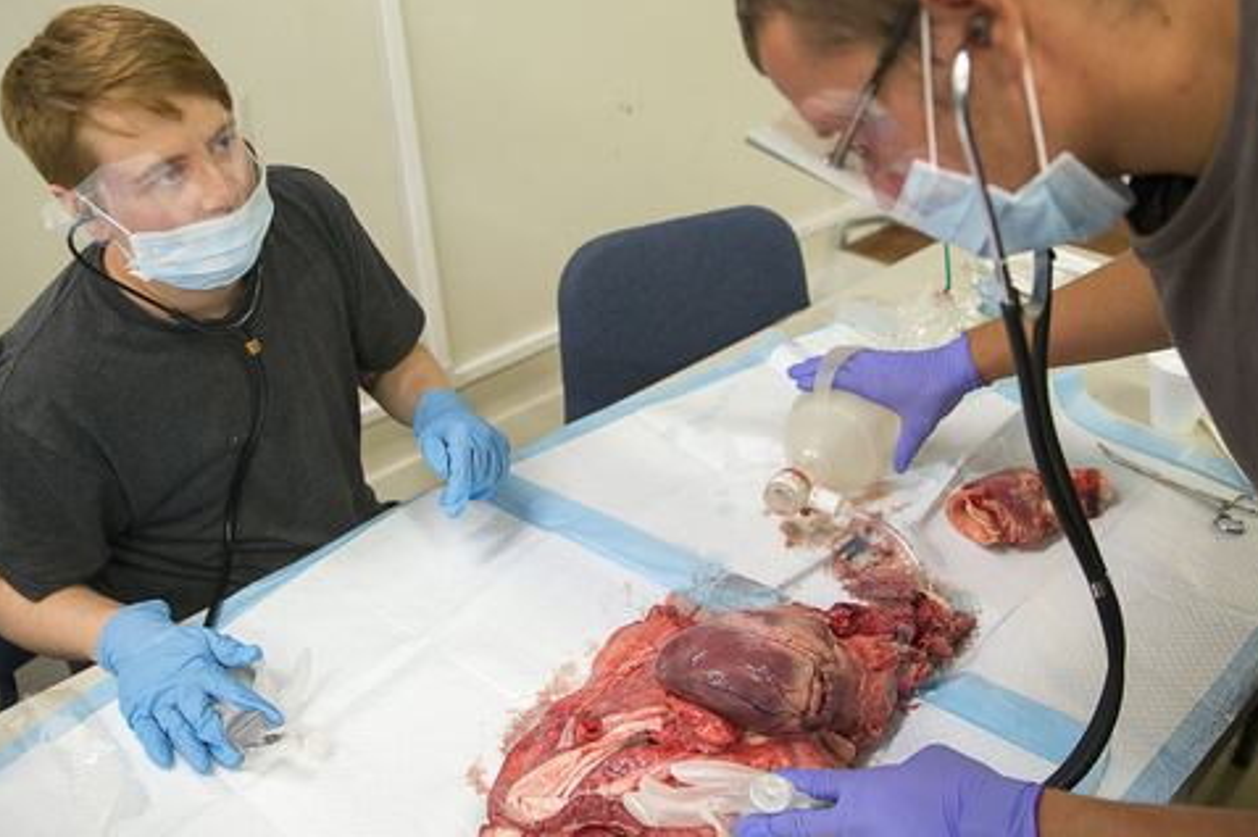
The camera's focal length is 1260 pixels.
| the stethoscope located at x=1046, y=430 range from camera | 81.0 centimetres |
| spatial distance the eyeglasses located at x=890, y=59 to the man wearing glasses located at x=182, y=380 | 67.3 centimetres |
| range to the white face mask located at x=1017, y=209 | 70.7 centimetres |
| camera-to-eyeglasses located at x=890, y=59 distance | 66.5 centimetres |
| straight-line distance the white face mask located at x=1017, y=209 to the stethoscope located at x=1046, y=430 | 17.7 centimetres |
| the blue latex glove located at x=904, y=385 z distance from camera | 110.5 centimetres |
